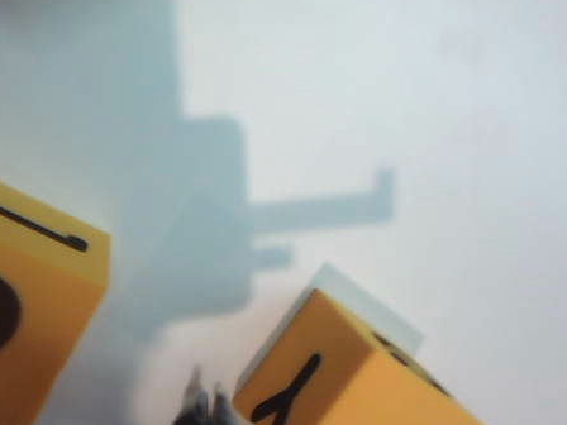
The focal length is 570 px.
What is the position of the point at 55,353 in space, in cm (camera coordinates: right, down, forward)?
(-5.3, 3.3, 13.5)

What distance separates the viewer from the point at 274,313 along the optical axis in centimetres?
20.4

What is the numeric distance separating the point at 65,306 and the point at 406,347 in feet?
0.443

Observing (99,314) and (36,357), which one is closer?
(36,357)

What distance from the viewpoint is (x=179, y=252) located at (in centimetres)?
18.9

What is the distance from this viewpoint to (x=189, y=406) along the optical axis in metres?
0.204

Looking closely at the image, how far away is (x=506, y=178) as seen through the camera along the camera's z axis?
216 millimetres

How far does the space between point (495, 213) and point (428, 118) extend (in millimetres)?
47

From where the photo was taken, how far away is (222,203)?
0.618ft

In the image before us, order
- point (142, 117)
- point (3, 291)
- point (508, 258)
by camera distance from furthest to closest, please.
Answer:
point (508, 258), point (142, 117), point (3, 291)

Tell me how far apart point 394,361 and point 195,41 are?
0.361 feet

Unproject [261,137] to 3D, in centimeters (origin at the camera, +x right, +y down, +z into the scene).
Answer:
(-0.7, -2.5, 18.6)

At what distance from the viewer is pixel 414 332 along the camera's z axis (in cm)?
22.2

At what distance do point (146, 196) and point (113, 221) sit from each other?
0.013 meters

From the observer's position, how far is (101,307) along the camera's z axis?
0.612 feet

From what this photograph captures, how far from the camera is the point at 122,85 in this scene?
0.558 feet

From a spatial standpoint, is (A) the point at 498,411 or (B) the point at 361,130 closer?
(B) the point at 361,130

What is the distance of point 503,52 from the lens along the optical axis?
0.202 metres

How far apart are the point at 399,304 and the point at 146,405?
0.097 meters

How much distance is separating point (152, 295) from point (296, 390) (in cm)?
5.5

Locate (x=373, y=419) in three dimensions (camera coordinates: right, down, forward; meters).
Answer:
(0.025, 0.058, 0.165)

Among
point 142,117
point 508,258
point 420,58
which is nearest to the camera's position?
point 142,117

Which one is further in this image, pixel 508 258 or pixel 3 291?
pixel 508 258
